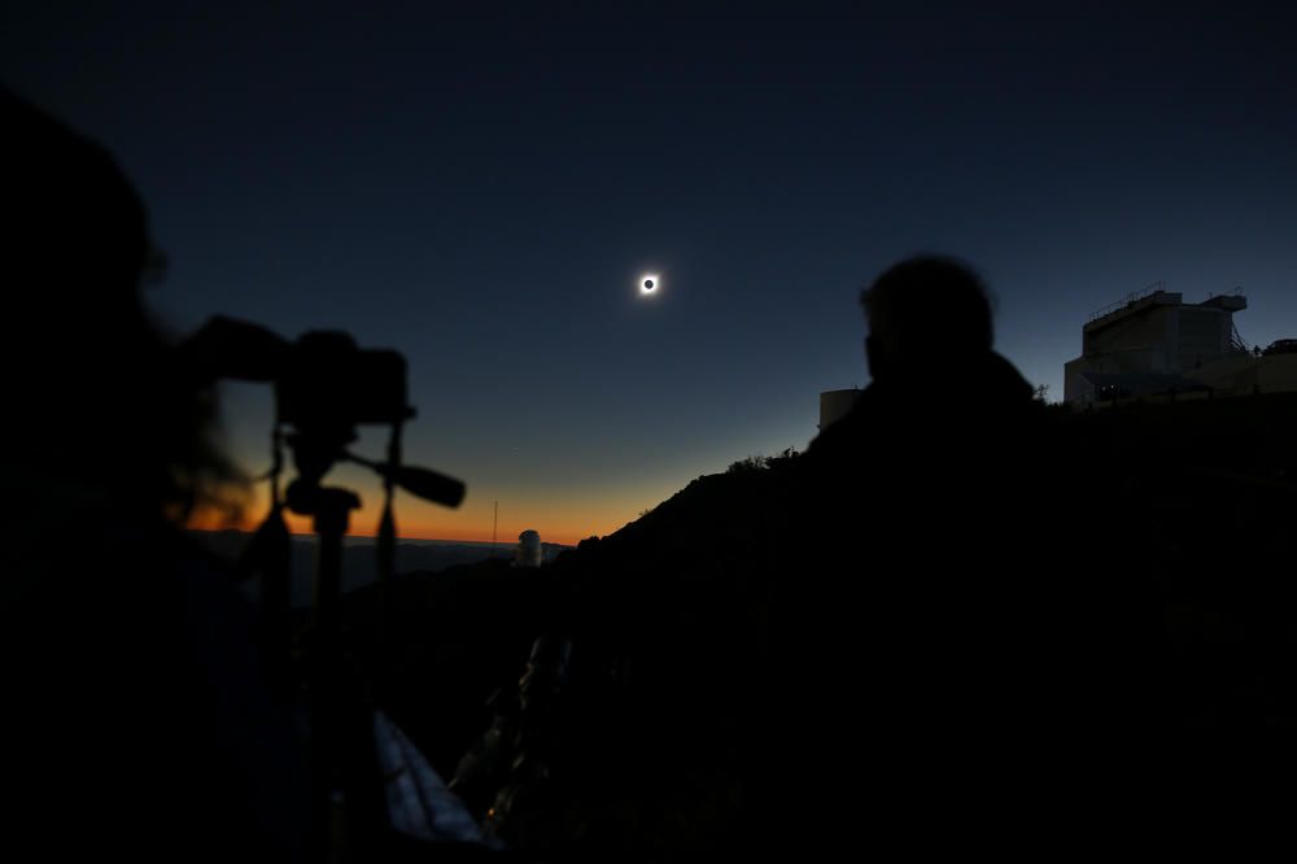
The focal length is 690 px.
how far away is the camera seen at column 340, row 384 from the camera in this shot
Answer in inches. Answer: 26.9in.
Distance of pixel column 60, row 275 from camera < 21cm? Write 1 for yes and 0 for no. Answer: 0
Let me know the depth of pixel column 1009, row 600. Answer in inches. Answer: 32.4in.
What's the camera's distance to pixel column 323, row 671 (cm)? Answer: 67.6cm.
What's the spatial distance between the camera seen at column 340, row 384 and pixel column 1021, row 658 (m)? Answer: 0.824m.
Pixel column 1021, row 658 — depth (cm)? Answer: 82.4cm.
